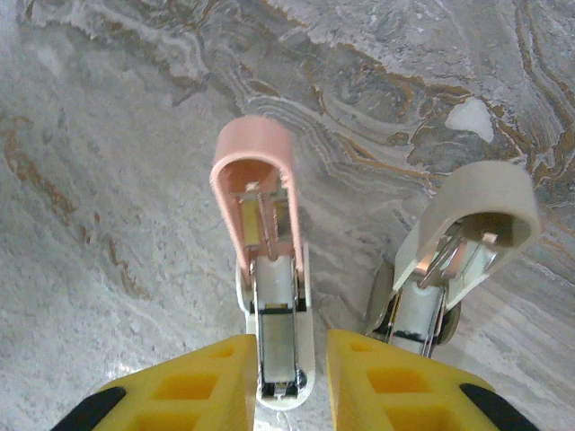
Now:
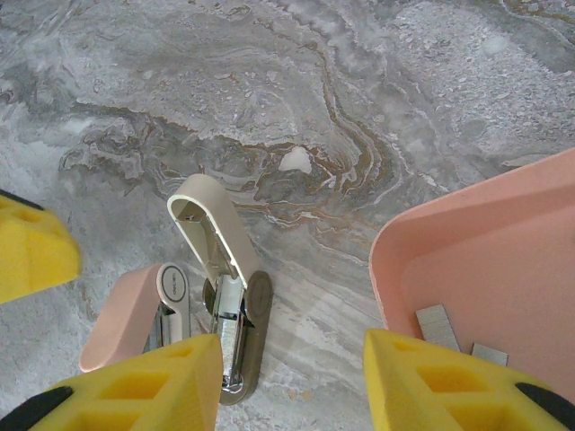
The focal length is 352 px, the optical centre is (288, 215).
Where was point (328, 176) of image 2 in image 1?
[516, 153]
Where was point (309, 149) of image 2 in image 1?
[491, 106]
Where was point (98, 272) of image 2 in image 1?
[136, 224]
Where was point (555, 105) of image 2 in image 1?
out of view
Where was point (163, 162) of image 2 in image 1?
[246, 65]
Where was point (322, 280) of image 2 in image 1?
[502, 290]
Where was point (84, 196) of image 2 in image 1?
[88, 87]
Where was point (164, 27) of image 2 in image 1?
out of view
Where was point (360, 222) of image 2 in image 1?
[556, 224]
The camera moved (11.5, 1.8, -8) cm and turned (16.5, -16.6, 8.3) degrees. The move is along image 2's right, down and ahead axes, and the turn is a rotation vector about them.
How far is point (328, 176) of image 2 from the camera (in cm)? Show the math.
Match in image 1: (516, 153)
Lens distortion: small
With the camera's turn undone = (516, 153) rotated by (-16.5, 16.6, -8.3) degrees = (682, 203)
Parallax in x = 682 − 328 = 354 px
Pixels from centre = 682 − 288 = 394 px
Depth = (focal length × move right − pixels from centre × move ahead) ÷ parallax = (352 × 11.5 − 394 × (-8)) ÷ 354 = (4048 − (-3152)) ÷ 354 = 7200 ÷ 354 = 20.3 cm
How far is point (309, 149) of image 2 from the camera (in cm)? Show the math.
Match in image 1: (491, 106)
Lens distortion: small
With the camera's turn undone = (491, 106) rotated by (-16.5, 16.6, -8.3) degrees = (622, 158)
Parallax in x = 622 − 309 = 313 px
Pixels from centre = 622 − 288 = 334 px
Depth = (focal length × move right − pixels from centre × move ahead) ÷ parallax = (352 × 11.5 − 334 × (-8)) ÷ 313 = (4048 − (-2672)) ÷ 313 = 6720 ÷ 313 = 21.5 cm
